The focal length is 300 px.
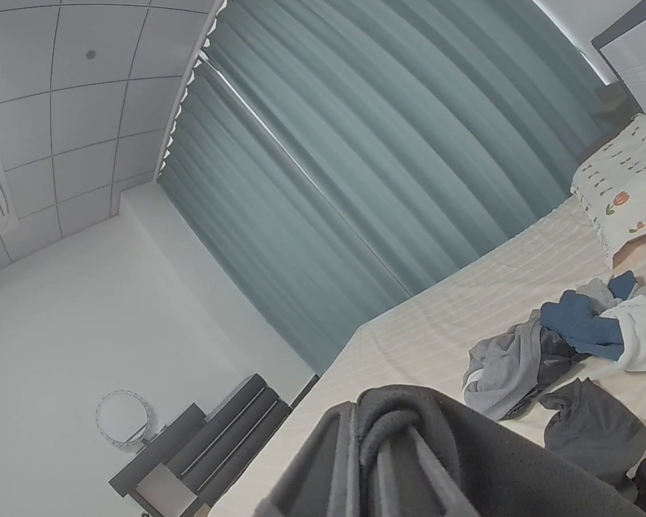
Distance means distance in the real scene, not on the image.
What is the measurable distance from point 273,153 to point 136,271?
2.078m

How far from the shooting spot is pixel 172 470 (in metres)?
2.056

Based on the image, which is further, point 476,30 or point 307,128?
point 307,128

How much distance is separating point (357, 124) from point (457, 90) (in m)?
0.630

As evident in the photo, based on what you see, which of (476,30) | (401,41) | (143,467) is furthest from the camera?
(143,467)

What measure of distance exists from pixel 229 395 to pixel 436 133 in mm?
2972

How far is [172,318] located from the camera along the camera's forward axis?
9.823 feet

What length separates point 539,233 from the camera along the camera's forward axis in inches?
40.32

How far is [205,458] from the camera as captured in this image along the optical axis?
7.373 ft

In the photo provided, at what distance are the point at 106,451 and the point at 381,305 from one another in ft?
9.094

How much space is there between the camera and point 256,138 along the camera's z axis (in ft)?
7.197

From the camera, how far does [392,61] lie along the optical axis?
1.446 meters

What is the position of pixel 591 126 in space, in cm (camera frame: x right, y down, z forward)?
(131.2, -65.1, 105.0)

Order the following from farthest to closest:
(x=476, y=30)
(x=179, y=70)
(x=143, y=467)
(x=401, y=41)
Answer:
(x=179, y=70)
(x=143, y=467)
(x=401, y=41)
(x=476, y=30)

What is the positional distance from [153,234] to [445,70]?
9.827 feet

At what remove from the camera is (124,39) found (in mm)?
1554

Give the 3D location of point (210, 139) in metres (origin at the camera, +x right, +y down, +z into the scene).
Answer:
(-1.014, -1.035, 2.484)

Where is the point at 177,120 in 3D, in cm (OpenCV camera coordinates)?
(-144.2, -132.1, 262.4)

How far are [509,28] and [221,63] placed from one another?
2.040 meters

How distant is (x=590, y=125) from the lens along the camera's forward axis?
1.049 m

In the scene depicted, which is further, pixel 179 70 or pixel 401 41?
pixel 179 70

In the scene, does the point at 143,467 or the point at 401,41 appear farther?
the point at 143,467

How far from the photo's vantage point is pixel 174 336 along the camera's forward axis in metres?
2.924
